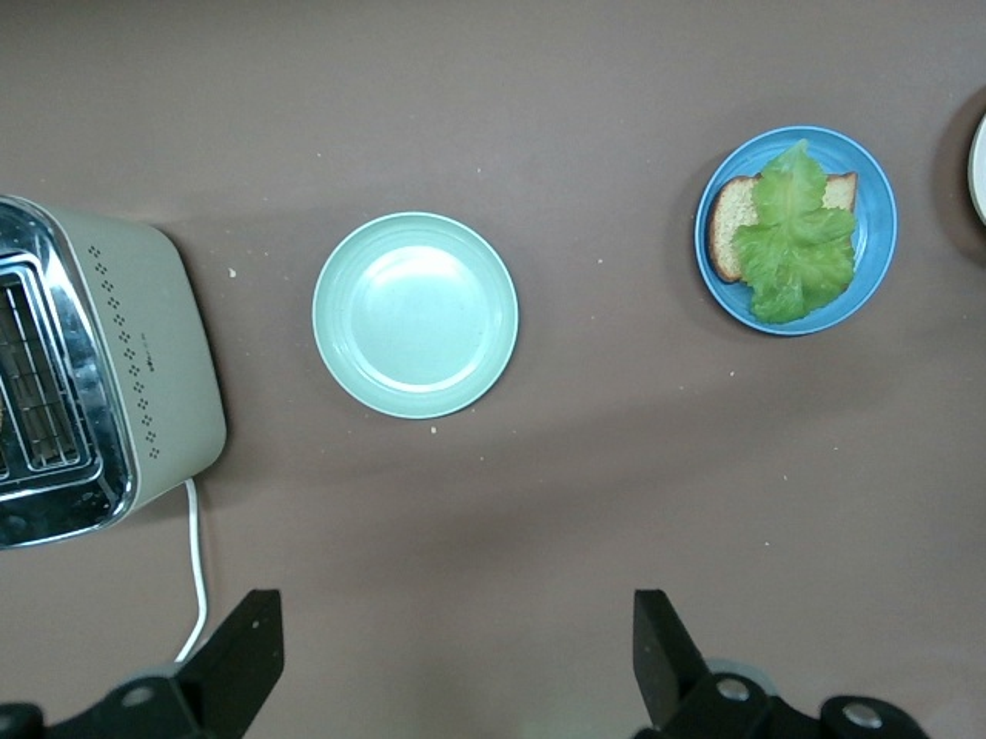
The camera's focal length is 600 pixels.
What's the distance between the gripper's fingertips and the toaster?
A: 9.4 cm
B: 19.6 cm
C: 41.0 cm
C

